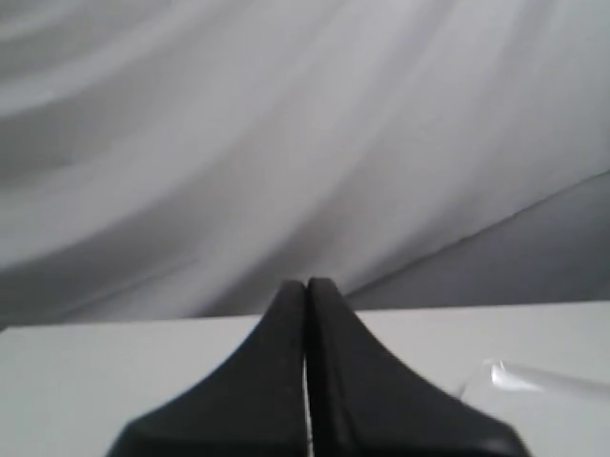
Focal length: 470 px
Question: What distance separates pixel column 131, row 372 from the camera, in centimetres? Answer in JSON.
Answer: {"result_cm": 59.2}

Question: Is pixel column 438, row 197 nearer than 51 centimeters to the camera or not? Answer in JSON.
Answer: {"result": false}

Question: Which one is less deep in the scene, pixel column 228, row 85 or pixel column 412, row 353? Answer in JSON.
Answer: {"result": "pixel column 412, row 353"}

Question: Which of the two, pixel column 601, row 331 or pixel column 366, row 152, is further from the camera? Answer in JSON.
Answer: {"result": "pixel column 366, row 152"}

Question: Say the depth of pixel column 231, row 61. Report lengths in centimetres. Answer in JSON.
Answer: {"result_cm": 83.1}

